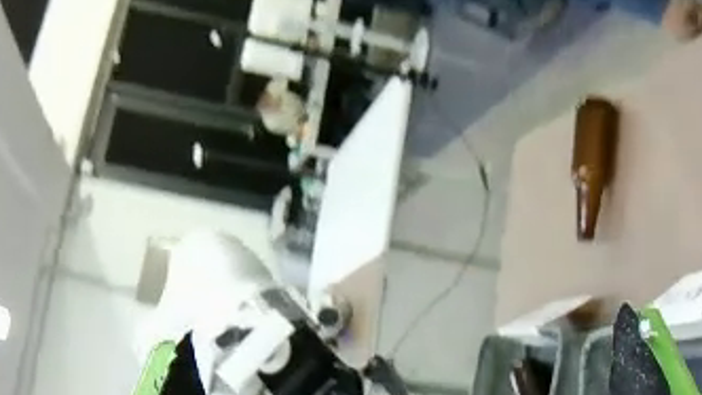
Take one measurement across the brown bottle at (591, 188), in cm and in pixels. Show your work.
Real size ≈ 19.2 cm
Edge pixels: (588, 240), (598, 99)
Size in pixels = sqrt((598 - 588)^2 + (240 - 99)^2) = 141 px
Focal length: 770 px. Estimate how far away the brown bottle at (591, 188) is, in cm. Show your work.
Distance = focal length * real size / size in pixels = 770 * 19.2 / 141 = 104.9 cm
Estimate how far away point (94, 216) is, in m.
5.68
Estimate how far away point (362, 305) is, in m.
2.15
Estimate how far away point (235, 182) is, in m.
5.97
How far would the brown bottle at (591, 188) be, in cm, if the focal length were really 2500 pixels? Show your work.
Distance = focal length * real size / size in pixels = 2500 * 19.2 / 141 = 340.4 cm
